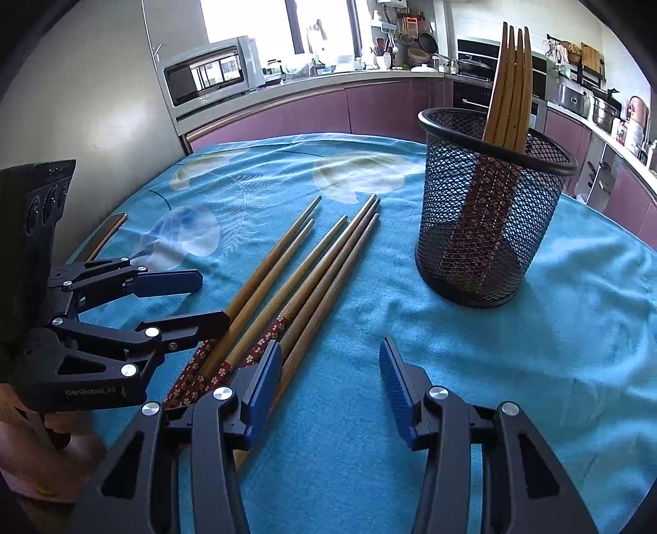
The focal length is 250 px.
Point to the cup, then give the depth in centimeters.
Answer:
[488,214], 9.6 centimeters

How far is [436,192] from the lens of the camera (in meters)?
0.116

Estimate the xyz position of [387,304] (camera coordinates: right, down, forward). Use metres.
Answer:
(0.035, 0.012, 0.148)

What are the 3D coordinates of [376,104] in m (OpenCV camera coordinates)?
(0.245, -0.943, 1.065)

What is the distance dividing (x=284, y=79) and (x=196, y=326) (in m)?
1.553

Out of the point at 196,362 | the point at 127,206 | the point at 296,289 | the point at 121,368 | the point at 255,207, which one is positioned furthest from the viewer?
the point at 127,206

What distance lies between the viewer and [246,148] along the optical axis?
38.4 cm

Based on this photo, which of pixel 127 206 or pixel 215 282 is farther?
pixel 127 206

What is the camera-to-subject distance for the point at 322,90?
78.8cm

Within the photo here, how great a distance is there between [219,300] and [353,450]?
0.132 metres

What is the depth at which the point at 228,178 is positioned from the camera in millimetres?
308

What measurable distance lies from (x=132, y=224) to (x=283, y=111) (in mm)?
688

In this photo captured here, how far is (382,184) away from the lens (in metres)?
0.242

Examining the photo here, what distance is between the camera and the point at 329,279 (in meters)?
0.163

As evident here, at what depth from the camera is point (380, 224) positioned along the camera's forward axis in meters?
0.199

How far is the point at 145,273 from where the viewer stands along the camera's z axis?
0.146 m

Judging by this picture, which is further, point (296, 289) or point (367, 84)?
point (367, 84)

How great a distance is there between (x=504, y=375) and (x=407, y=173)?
22.6 cm

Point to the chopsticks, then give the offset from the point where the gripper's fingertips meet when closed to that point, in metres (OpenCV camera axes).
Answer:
(299, 272), offset (-0.021, -0.044, 0.040)
